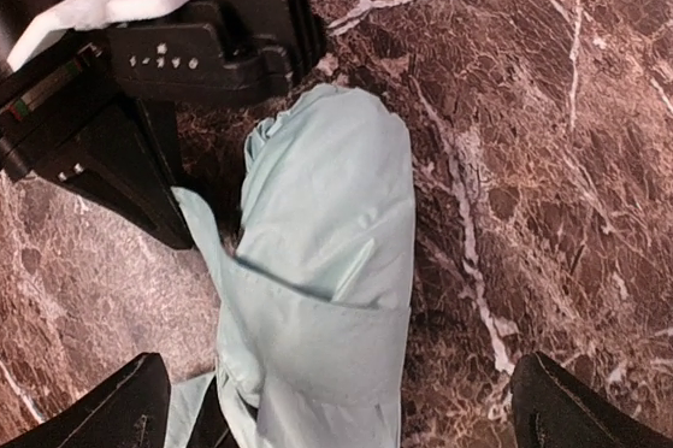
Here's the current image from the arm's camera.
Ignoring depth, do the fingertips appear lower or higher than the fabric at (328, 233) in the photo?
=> Lower
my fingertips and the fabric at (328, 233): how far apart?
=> Approximately 4.4 cm
